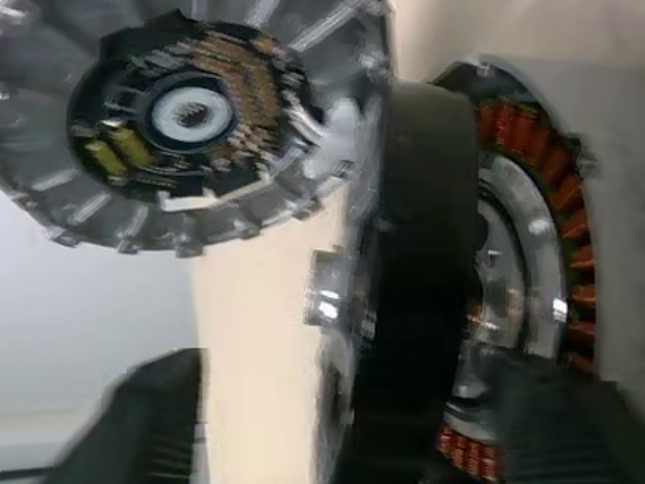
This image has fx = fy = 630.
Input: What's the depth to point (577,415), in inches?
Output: 3.1in
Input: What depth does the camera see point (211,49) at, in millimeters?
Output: 133mm
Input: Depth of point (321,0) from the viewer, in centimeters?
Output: 12.5cm
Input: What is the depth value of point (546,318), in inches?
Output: 4.0in
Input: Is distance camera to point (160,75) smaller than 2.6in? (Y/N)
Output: N
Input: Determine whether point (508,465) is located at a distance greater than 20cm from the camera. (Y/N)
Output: N
